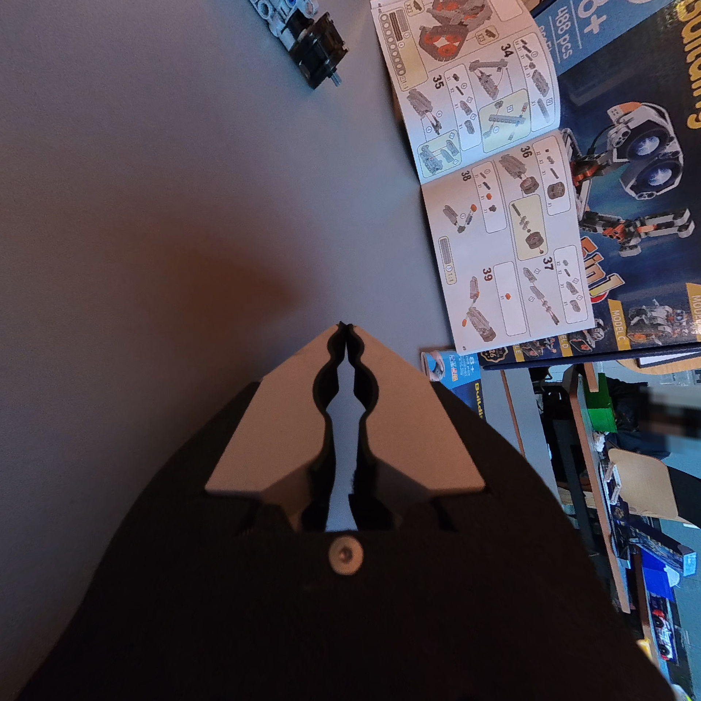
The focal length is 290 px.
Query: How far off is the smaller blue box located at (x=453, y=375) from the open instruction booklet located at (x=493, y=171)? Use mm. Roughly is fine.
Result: 198
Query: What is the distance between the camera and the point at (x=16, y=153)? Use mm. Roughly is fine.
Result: 87
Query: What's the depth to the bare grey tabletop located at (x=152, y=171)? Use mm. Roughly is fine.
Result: 115
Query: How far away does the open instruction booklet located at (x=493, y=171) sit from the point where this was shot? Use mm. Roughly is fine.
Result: 279
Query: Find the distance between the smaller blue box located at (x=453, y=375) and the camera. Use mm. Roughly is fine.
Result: 283
